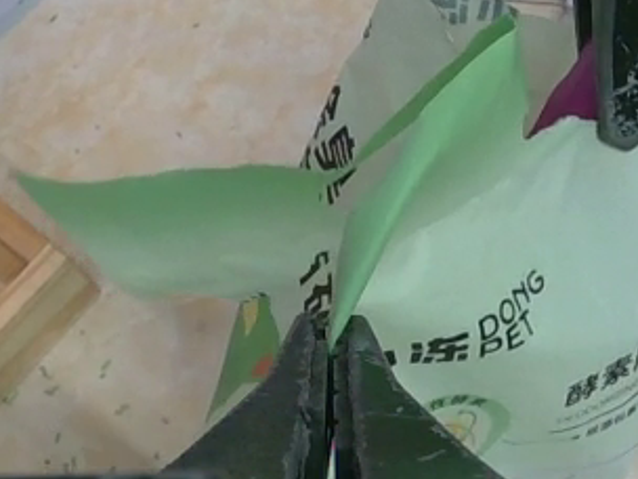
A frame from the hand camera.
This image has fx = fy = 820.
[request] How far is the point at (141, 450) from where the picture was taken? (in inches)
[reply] 17.7
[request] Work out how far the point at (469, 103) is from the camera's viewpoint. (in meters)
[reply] 0.176
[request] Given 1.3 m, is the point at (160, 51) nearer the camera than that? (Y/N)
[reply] Y
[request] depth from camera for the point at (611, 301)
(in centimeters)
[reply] 23.5
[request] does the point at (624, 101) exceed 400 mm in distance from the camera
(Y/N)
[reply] N
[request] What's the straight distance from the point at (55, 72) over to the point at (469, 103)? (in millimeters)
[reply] 453
